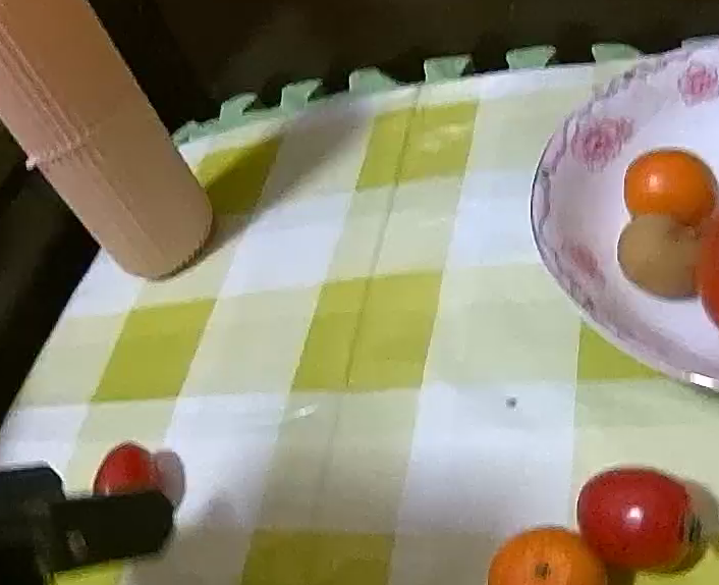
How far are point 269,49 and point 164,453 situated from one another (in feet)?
0.82

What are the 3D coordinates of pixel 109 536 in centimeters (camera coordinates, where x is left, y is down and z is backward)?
(6.6, 5.8, -17.9)

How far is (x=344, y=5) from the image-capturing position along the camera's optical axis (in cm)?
40.1

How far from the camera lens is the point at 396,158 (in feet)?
1.20

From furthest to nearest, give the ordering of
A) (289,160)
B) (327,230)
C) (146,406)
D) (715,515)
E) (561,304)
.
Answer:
(289,160) > (327,230) > (146,406) > (561,304) > (715,515)

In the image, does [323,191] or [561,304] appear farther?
[323,191]

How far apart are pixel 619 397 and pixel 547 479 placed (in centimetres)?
3.7

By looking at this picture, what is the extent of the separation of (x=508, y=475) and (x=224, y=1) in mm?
323

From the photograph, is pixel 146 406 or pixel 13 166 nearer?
pixel 146 406

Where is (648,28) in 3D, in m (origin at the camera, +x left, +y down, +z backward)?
(-0.137, -0.141, -0.352)

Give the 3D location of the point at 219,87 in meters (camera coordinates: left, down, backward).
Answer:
(0.092, -0.133, -0.471)

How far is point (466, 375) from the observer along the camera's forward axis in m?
0.27

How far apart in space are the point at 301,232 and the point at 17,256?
0.590 ft

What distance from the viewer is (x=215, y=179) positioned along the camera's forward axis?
0.42 m

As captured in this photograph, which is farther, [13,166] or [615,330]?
[13,166]

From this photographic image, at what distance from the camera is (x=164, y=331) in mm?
352

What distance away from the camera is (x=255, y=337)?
32.3 centimetres

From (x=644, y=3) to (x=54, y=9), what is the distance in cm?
26.9

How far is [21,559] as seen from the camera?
13.3 centimetres

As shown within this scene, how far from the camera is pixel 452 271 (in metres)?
0.30

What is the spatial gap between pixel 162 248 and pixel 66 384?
3.18 inches

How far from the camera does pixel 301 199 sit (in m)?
0.38

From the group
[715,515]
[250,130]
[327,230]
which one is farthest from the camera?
[250,130]
